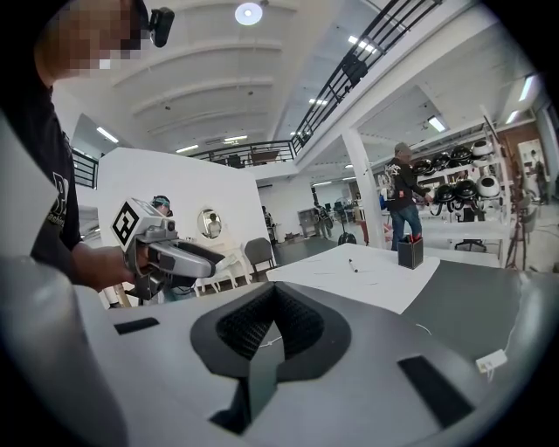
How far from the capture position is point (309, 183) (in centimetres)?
509.1

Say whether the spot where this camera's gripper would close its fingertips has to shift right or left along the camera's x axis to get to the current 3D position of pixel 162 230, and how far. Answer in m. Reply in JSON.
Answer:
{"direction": "left", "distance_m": 0.185}

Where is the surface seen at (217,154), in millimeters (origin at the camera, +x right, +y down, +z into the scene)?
(-2132, -2323, 4221)

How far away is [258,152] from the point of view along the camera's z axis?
14.061ft

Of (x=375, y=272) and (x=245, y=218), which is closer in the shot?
(x=375, y=272)

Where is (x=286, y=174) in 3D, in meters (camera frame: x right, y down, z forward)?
(0.322, -1.550, 4.338)

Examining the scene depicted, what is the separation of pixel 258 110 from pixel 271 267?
6728 millimetres

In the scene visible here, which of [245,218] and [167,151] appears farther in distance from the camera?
[167,151]

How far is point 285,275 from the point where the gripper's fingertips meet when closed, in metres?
0.715

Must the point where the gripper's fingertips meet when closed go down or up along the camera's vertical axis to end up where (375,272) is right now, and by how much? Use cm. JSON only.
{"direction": "down", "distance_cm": 19.3}

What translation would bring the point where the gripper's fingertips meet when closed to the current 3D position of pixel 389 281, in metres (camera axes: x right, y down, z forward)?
(0.454, 0.195, 0.300)

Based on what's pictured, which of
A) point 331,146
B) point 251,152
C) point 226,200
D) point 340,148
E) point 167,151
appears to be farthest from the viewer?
point 167,151

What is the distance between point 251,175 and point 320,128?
6.333ft

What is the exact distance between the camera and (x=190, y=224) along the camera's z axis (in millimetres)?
2217

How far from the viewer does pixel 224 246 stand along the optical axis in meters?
2.361

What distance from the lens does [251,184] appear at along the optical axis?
2.630 m

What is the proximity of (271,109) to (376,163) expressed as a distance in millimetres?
5518

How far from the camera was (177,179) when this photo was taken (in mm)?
2166

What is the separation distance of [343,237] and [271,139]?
622.1 centimetres

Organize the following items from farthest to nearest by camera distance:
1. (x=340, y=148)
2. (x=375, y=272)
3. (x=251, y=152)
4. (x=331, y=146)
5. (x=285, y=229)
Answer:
(x=285, y=229) → (x=251, y=152) → (x=340, y=148) → (x=331, y=146) → (x=375, y=272)

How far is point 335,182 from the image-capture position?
522.3 cm

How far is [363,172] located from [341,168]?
9.601ft

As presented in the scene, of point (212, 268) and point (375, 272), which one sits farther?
point (375, 272)

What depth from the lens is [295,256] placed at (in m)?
3.296

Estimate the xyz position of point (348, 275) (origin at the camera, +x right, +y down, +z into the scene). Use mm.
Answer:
(345, 270, 565)

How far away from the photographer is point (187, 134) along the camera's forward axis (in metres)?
5.314

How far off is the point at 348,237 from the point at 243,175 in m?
2.446
